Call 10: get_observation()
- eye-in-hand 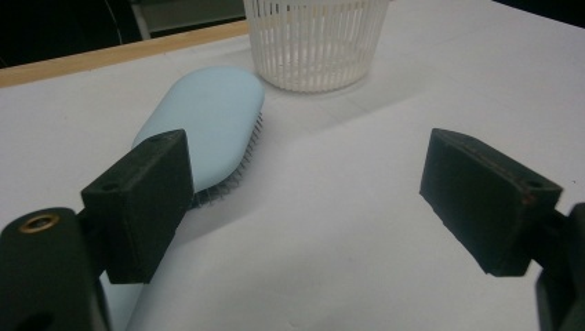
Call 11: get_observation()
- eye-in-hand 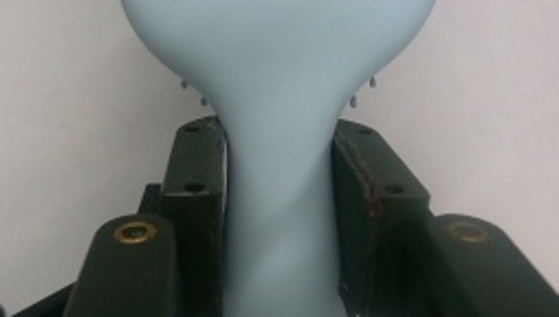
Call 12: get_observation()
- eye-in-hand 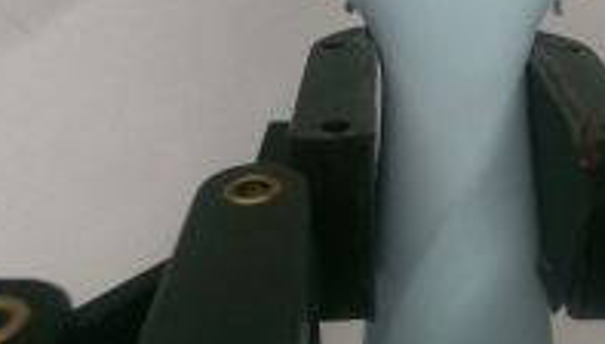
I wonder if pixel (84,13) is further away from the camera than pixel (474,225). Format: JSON {"answer": true}
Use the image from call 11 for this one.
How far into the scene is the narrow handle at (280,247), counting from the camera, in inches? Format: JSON {"answer_in": 3.5}
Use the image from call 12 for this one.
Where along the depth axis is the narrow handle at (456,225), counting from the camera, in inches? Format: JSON {"answer_in": 3.5}
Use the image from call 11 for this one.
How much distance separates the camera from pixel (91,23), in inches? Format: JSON {"answer_in": 7.1}
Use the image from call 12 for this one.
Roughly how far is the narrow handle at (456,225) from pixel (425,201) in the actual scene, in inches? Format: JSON {"answer_in": 0.2}
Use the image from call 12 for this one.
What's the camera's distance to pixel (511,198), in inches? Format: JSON {"answer_in": 3.5}
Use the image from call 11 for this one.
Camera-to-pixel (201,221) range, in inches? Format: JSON {"answer_in": 3.0}
